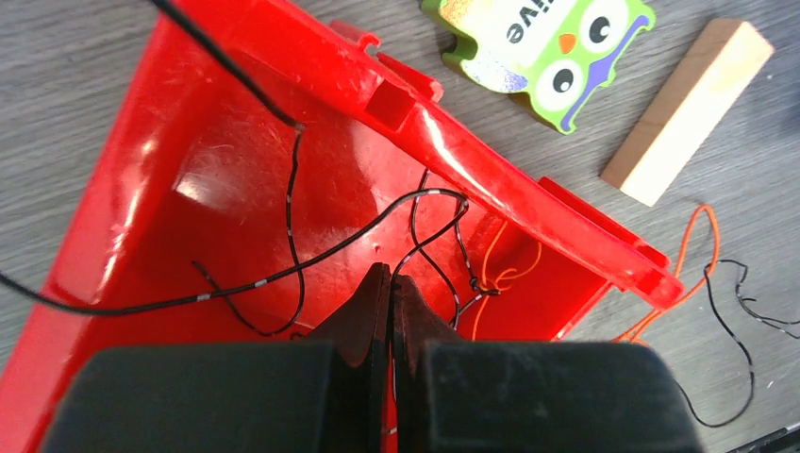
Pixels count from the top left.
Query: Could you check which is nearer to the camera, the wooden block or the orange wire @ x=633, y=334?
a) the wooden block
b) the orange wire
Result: a)
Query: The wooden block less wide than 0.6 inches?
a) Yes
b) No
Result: b)
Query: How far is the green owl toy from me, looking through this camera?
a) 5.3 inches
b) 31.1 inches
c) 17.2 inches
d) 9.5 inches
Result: a)
